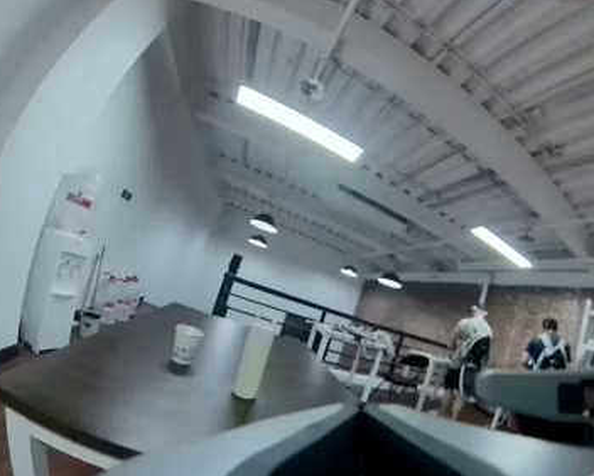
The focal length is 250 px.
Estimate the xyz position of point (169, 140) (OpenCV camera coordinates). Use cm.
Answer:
(-150.2, -114.8, 293.2)

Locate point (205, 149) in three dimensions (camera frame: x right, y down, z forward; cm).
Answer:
(-146.3, -140.2, 404.5)

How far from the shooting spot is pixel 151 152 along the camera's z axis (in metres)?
2.67

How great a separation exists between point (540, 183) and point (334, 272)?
4367mm

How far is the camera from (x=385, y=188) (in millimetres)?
3401

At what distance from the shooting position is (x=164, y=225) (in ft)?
12.24

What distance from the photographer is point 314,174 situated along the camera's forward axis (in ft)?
13.56

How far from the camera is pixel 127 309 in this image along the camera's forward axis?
2863 millimetres

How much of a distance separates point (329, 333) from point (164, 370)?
2.18 m

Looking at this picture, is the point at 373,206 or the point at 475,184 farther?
the point at 373,206

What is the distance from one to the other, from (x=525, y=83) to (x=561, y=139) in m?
0.64

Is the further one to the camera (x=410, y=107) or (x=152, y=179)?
(x=152, y=179)

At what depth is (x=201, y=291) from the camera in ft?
18.26

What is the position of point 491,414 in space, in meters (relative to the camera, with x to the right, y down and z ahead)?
(2.961, 2.723, 2.594)

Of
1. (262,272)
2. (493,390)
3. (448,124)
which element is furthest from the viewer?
(262,272)

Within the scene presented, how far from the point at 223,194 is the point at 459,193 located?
4.65m

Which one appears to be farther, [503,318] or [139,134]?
[503,318]

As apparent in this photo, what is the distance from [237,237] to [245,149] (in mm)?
2148

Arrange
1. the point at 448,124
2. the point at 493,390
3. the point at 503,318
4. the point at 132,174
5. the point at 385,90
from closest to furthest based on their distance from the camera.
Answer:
the point at 493,390 → the point at 448,124 → the point at 385,90 → the point at 132,174 → the point at 503,318

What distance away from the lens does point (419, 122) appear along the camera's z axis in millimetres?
2197

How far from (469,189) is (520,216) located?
842mm

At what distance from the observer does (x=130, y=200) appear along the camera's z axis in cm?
264.7

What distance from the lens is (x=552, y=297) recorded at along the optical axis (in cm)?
250.5
